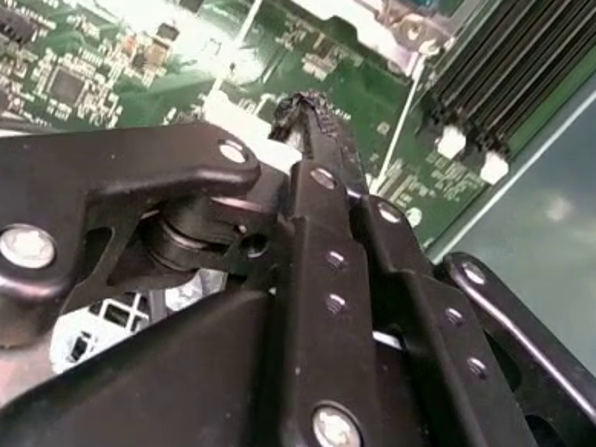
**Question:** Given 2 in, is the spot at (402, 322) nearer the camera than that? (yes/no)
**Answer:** No.

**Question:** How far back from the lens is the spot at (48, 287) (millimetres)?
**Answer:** Approximately 68 mm.

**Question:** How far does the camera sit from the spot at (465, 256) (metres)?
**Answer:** Approximately 0.132 m.

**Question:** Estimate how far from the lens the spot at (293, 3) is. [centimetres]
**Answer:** Approximately 20.8 cm.

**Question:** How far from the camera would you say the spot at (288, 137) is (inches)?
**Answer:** Approximately 6.3 in.

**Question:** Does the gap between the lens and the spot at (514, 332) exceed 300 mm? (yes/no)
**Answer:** No.

